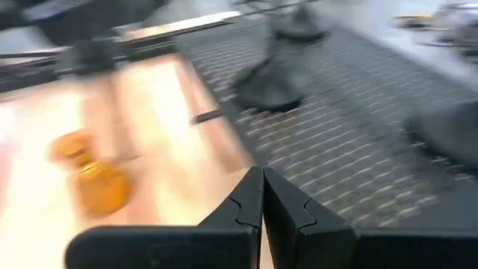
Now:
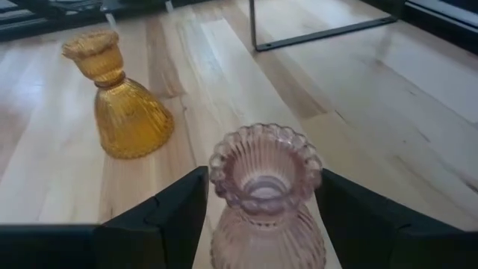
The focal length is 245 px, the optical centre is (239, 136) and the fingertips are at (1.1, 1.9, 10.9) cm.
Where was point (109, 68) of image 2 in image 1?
[83, 151]
